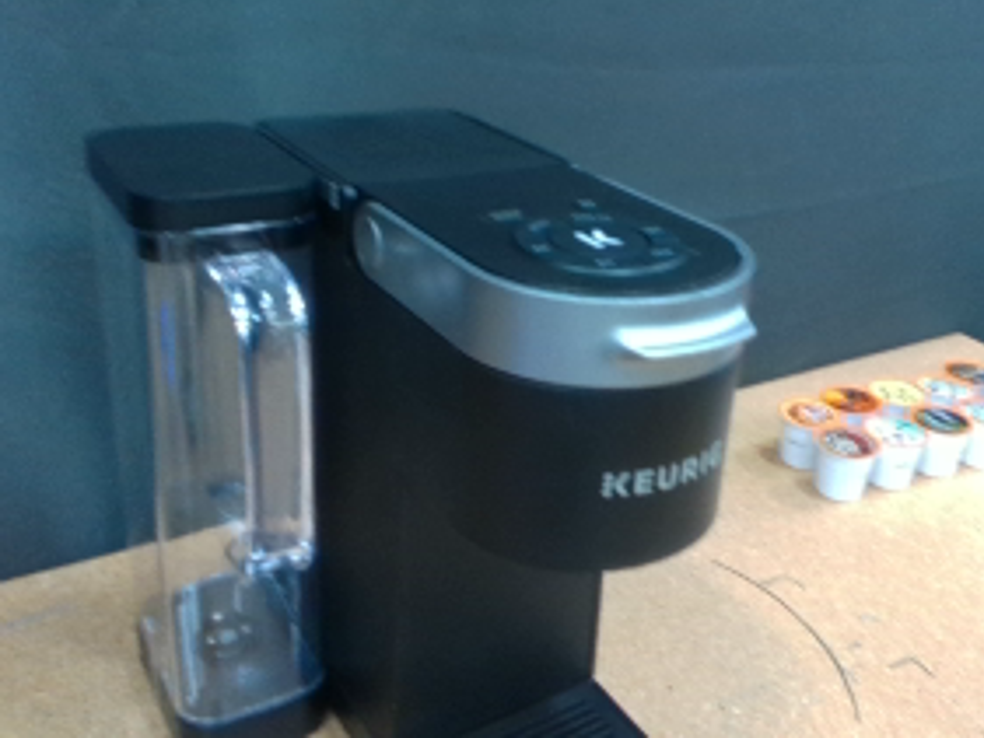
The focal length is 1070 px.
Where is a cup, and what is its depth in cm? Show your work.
Location: (845, 449)
Edge pixels: (847, 428), (847, 498)
Span in the image = 498 - 428 = 70 px
Physical span ≈ 5.4 cm
Distance from the camera = focal length · physical span / span in the image = 1070 · 5.4 / 70 = 82.5 cm
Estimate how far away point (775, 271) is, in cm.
91.9
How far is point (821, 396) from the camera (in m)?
0.885
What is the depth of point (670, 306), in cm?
35.9
